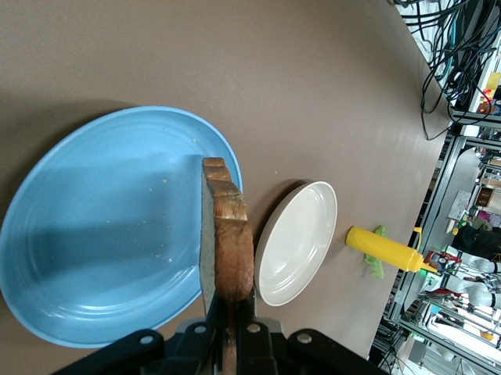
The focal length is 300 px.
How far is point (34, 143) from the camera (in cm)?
18.8
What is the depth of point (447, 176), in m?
1.78
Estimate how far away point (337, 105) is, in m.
0.47
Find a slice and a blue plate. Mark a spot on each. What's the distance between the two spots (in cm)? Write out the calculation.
Slice: at (227, 233), depth ≈ 14.0 cm
Blue plate: at (95, 233), depth ≈ 22.9 cm
Offset in the image plane ≈ 10.9 cm
Depth offset = 22.9 − 14.0 = 8.9 cm
Distance = √(offset in the image plane² + depth offset²) = √(10.9² + 8.9²) = 14.1 cm
